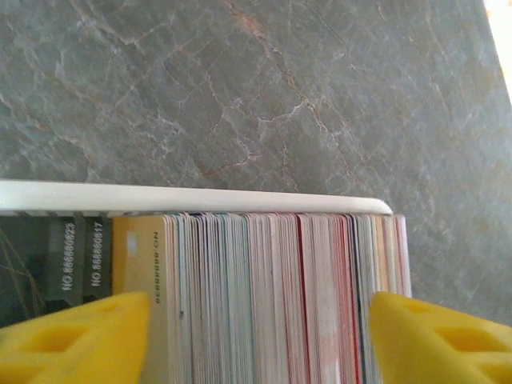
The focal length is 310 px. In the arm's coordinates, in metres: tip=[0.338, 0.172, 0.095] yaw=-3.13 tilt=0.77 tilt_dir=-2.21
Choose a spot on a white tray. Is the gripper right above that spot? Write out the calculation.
White tray: at (18, 195)
Spot straight below the gripper: (227, 293)
Gap right in the picture ≈ -0.066 m
Gap up in the picture ≈ 0.033 m
Picture right, in the arm's axes = (cos(yaw), sin(yaw)) = (cos(-3.13), sin(-3.13)) = (-1.000, -0.012)
Picture up, in the arm's axes = (-sin(yaw), cos(yaw)) = (0.012, -1.000)
Move = gap right × picture right + gap up × picture up = -0.066 × (-1.000, -0.012) + 0.033 × (0.012, -1.000) = (0.066, -0.032) m
Goal = tip + move = (0.338, 0.172) + (0.066, -0.032) = (0.404, 0.140) m
Distance to move = √(0.066² + (-0.032)²) = 0.073 m
Lined up (within 0.02 m)? 0.073 ≥ 0.02, so no
